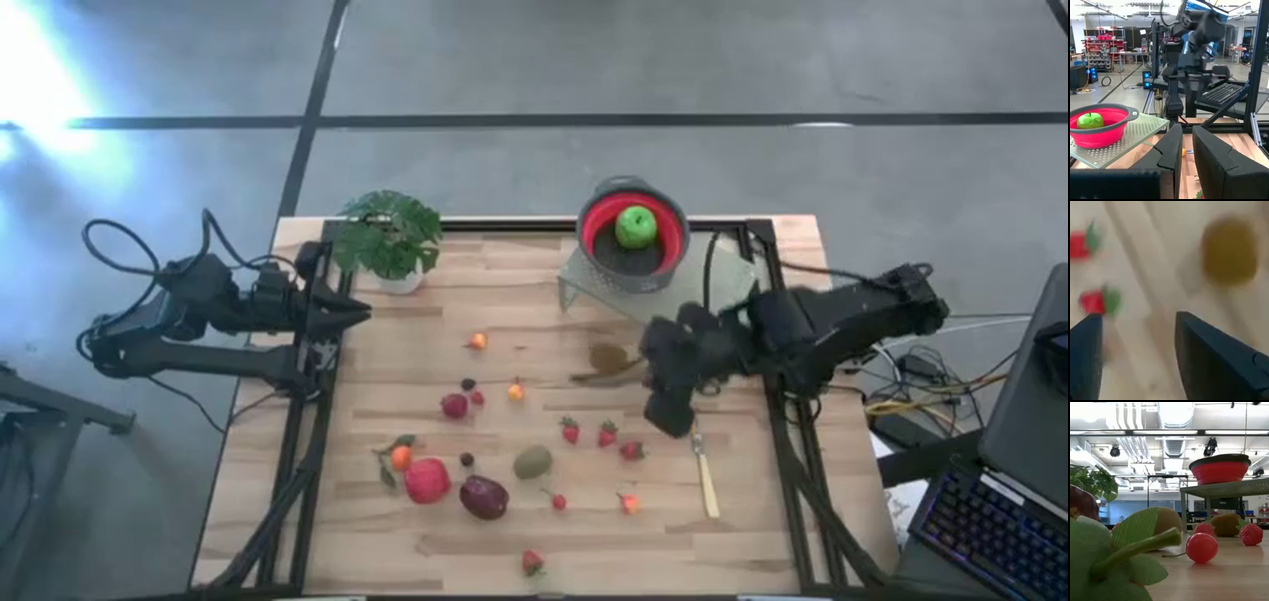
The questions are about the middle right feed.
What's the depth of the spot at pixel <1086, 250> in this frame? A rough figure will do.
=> It's 34 cm away.
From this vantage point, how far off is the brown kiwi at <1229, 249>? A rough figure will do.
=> It's 33 cm away.
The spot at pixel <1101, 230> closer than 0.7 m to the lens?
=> Yes
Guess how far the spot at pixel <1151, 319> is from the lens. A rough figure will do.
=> I'd say 36 cm.
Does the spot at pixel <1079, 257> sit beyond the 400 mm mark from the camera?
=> No
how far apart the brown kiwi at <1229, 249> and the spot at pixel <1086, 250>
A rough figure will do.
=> 15 cm or so.
